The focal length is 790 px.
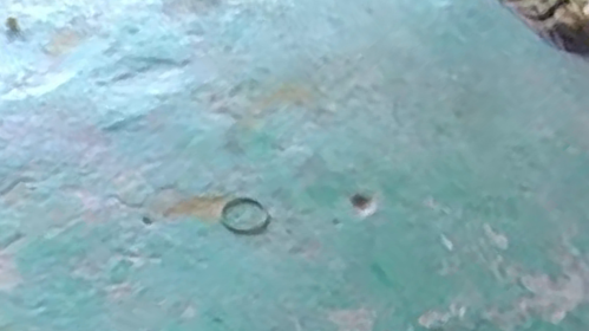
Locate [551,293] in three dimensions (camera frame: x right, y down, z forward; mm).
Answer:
(403, 201, 1233)

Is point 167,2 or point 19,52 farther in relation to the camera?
point 167,2

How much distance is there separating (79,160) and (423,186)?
60.5 centimetres

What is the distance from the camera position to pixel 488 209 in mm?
1362

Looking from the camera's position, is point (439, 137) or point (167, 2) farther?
point (167, 2)

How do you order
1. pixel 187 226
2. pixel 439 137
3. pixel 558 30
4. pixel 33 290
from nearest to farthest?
pixel 33 290
pixel 187 226
pixel 439 137
pixel 558 30

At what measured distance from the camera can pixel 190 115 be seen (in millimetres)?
1499

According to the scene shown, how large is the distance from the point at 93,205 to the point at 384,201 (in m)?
0.49

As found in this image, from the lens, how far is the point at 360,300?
1.19 meters

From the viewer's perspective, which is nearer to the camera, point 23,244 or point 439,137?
point 23,244

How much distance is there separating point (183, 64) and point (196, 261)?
0.52 metres

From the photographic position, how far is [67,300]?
116.5 cm

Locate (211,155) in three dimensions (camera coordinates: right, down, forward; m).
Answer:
(-0.148, -0.018, 1.433)

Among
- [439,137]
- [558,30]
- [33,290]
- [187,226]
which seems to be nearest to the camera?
[33,290]

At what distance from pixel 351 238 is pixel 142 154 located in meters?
0.41

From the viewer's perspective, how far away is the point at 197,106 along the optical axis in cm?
152.6

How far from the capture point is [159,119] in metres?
1.48

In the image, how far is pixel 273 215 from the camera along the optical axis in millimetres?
1336

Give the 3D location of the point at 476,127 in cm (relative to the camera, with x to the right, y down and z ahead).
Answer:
(35.4, -7.5, 153.3)

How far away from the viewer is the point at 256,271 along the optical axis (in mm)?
1240

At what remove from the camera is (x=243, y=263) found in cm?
124.7

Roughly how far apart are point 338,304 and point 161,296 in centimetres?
26.2

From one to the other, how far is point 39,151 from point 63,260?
0.27 metres
